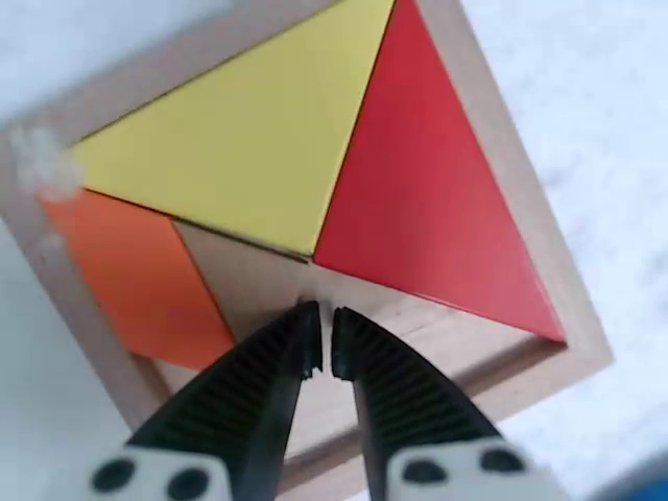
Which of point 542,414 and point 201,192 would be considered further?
point 542,414

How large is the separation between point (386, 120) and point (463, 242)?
0.034 m

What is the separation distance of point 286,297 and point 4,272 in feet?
0.234

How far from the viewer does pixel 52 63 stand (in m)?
0.111

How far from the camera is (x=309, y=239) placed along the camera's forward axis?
0.111 metres

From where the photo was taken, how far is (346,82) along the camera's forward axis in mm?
106

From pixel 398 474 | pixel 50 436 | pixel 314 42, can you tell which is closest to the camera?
pixel 398 474

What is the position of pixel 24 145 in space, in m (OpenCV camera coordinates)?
(-0.072, -0.024, 0.105)

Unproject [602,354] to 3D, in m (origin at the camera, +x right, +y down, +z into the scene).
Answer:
(0.066, 0.026, 0.121)

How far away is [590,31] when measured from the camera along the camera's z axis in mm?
115

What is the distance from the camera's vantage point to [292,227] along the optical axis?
0.111 metres

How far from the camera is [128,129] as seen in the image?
4.19 inches

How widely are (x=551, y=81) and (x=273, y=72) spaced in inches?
2.67

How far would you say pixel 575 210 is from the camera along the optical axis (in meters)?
0.122

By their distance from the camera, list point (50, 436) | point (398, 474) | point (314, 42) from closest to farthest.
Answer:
point (398, 474) < point (314, 42) < point (50, 436)

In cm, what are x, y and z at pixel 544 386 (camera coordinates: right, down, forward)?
(5.1, 3.5, 12.1)

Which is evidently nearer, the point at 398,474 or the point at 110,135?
the point at 398,474

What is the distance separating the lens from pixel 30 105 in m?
0.113

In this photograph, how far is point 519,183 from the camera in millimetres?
112

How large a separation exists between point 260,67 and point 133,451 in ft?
0.263

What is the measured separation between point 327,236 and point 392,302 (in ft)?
0.084

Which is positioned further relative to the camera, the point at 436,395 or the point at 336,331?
the point at 336,331

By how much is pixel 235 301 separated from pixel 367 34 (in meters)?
0.069
